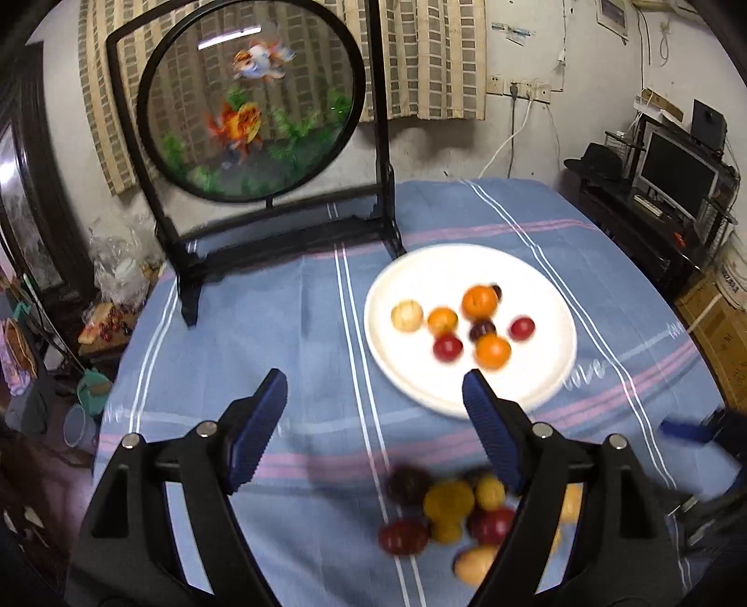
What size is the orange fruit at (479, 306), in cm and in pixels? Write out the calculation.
True size ≈ 4.0 cm
Endpoints: (476, 285), (482, 319)
Size in pixels = √((482 − 476)² + (319 − 285)²) = 35 px
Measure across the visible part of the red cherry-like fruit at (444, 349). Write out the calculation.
True size ≈ 3.1 cm
Endpoints: (436, 358), (457, 337)
Size in pixels = √((457 − 436)² + (358 − 337)²) = 30 px
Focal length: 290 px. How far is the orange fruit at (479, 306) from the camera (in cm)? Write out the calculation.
Distance = focal length × true size / size in pixels = 290 × 4.0 / 35 = 33.1 cm
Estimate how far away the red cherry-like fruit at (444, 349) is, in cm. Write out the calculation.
Distance = focal length × true size / size in pixels = 290 × 3.1 / 30 = 30.0 cm
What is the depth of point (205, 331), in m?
0.36
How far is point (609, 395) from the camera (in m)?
0.24
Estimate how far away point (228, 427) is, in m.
0.07
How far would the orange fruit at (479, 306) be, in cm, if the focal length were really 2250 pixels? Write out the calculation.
Distance = focal length × true size / size in pixels = 2250 × 4.0 / 35 = 257.1 cm
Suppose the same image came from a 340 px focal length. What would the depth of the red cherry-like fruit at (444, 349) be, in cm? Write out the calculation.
Distance = focal length × true size / size in pixels = 340 × 3.1 / 30 = 35.1 cm
